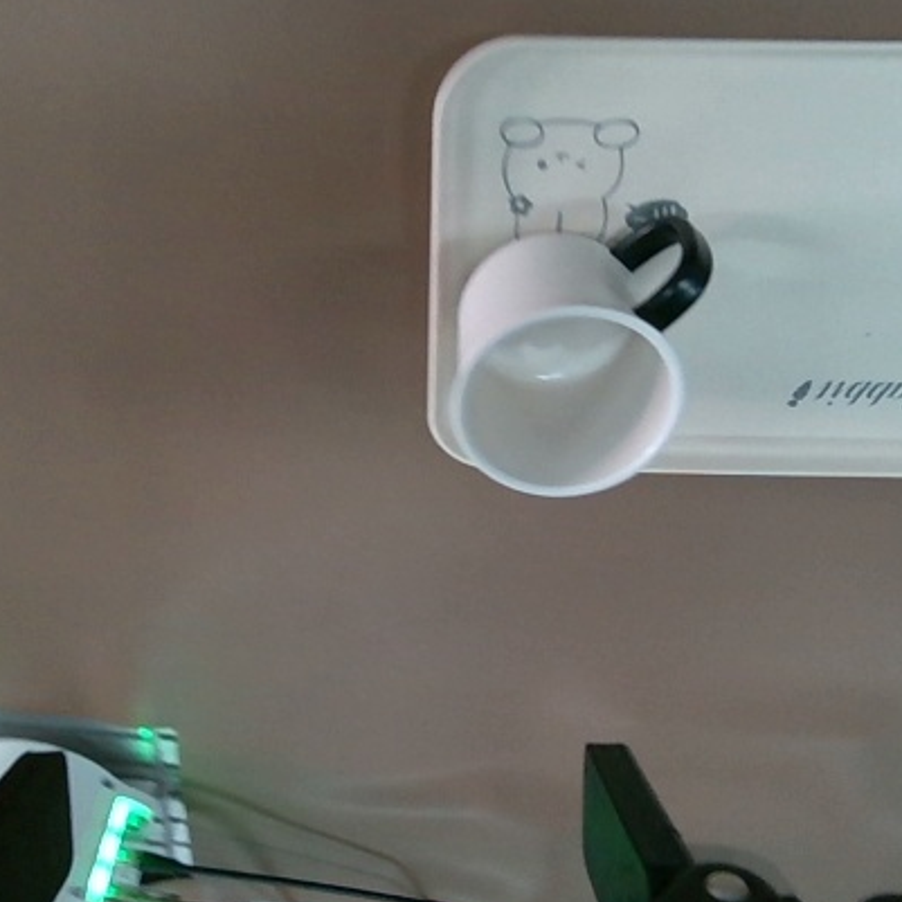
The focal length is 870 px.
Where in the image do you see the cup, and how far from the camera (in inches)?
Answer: 565,370, 18 inches
